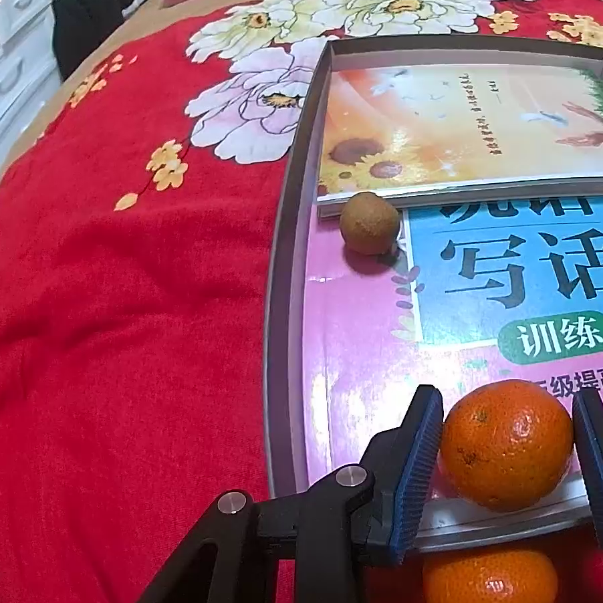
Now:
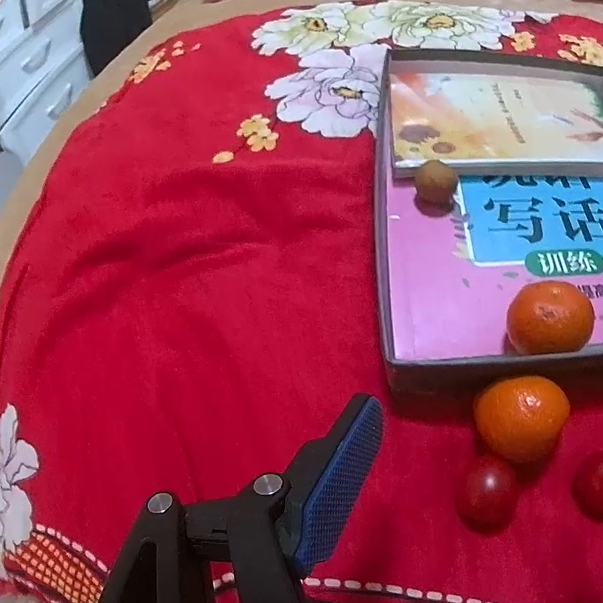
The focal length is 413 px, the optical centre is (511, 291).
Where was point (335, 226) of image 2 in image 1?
[240, 296]
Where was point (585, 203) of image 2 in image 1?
[585, 237]
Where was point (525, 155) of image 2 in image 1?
[500, 172]
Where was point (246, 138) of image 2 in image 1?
[153, 174]
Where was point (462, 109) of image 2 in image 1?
[418, 111]
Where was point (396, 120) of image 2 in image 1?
[328, 134]
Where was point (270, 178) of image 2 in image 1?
[169, 230]
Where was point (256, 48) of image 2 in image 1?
[189, 55]
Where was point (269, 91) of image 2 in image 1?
[190, 108]
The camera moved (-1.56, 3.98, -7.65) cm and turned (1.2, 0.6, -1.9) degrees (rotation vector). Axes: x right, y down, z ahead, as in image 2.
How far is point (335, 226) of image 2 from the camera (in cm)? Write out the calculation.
In image 1: (240, 296)
Lens distortion: too large to triangulate
Depth by eye ≈ 22.9 cm
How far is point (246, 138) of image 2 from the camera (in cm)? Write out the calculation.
In image 1: (153, 174)
Lens distortion: too large to triangulate
Depth by eye ≈ 24.4 cm
